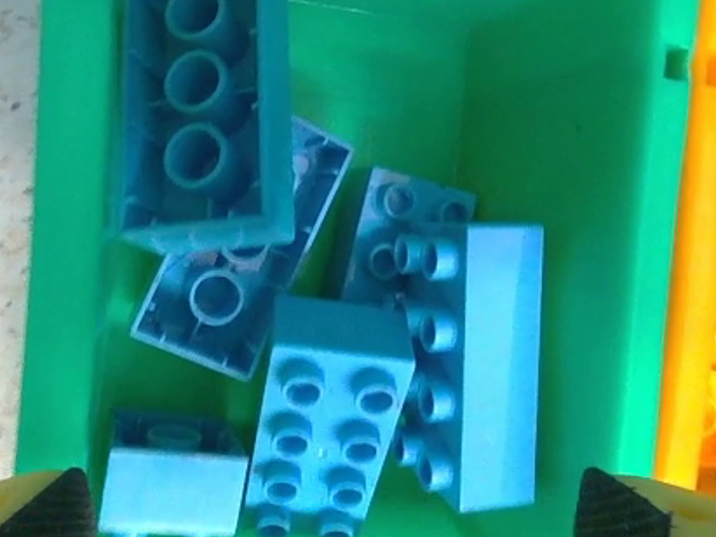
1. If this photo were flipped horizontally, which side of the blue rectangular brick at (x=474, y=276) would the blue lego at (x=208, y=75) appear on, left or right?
right
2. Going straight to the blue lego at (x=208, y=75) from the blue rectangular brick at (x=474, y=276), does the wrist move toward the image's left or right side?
left
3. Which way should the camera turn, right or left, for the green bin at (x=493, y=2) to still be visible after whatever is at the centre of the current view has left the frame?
right
